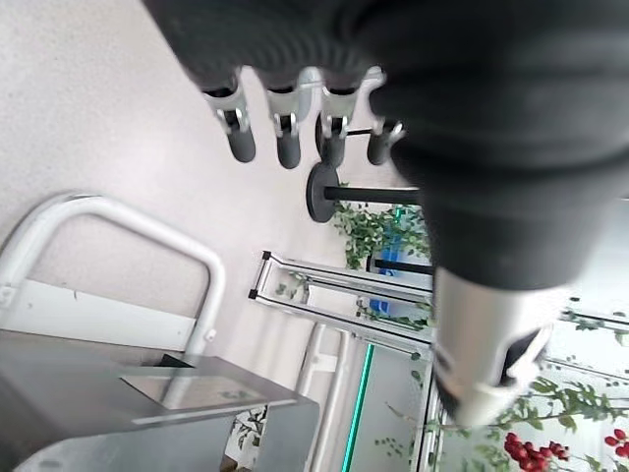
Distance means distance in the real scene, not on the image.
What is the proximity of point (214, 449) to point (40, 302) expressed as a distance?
1.337ft

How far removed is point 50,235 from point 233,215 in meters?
0.451

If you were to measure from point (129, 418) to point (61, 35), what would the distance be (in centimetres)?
65.2

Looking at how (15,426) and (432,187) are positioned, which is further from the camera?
(15,426)

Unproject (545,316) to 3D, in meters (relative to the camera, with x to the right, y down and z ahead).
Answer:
(0.046, 0.013, 0.063)

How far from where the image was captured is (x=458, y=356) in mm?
75

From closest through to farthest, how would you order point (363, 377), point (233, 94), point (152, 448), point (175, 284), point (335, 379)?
point (233, 94), point (152, 448), point (175, 284), point (335, 379), point (363, 377)

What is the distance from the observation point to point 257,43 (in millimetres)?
71

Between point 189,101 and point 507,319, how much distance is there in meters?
0.891

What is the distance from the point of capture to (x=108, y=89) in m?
0.615

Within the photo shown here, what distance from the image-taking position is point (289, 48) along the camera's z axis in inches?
2.77

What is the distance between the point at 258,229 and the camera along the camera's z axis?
3.368 ft

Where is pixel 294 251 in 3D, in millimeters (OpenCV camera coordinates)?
(-107, -9, 1217)

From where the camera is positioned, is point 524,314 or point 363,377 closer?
point 524,314

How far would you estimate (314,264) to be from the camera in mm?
1173

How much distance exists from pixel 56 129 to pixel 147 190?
187 mm

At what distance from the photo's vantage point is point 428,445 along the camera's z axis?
0.737 meters

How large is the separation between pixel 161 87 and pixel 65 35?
18.7cm

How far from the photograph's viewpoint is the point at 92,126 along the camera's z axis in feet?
1.957

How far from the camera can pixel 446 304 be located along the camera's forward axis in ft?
0.238

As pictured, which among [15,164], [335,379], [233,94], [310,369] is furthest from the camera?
[335,379]

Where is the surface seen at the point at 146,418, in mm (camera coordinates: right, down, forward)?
(-189, 179, 335)

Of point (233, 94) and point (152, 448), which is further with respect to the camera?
point (152, 448)
